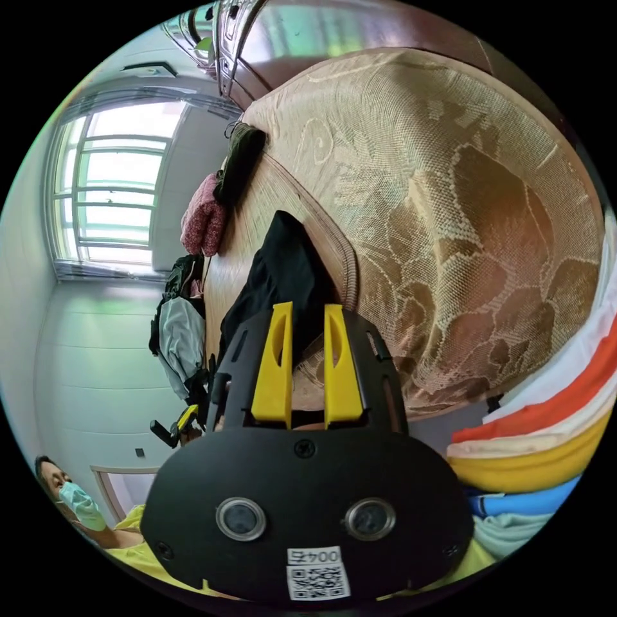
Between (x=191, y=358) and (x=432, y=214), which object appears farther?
(x=191, y=358)

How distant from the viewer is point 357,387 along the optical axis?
0.07 meters

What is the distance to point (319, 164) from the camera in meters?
0.21

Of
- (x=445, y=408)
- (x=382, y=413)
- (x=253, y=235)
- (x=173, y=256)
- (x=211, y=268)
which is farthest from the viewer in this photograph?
(x=173, y=256)

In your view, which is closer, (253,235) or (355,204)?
(355,204)

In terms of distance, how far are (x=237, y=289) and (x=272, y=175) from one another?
34.3 centimetres

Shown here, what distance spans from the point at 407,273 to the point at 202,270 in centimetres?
144.7

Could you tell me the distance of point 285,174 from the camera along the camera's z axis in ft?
1.05

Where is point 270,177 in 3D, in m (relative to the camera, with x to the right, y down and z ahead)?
(-0.107, -0.365, 0.393)

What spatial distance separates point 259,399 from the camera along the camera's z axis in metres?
0.06

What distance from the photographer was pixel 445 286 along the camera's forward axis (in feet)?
0.31

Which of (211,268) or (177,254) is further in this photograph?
(177,254)

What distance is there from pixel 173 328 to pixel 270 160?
1.20 m

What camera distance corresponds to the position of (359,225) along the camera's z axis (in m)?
0.17

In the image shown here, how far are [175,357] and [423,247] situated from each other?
4.787ft

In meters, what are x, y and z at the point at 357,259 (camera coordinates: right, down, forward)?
(0.048, -0.056, 0.176)

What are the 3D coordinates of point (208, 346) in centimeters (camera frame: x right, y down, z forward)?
(-60.1, 19.4, 94.5)

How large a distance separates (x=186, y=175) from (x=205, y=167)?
28.2 centimetres

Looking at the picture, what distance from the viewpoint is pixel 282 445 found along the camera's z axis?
4.6cm

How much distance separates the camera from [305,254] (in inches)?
8.62

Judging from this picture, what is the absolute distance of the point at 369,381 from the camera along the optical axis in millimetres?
70

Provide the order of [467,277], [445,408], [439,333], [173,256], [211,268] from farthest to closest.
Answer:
[173,256] → [211,268] → [445,408] → [439,333] → [467,277]

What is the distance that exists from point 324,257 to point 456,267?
156mm
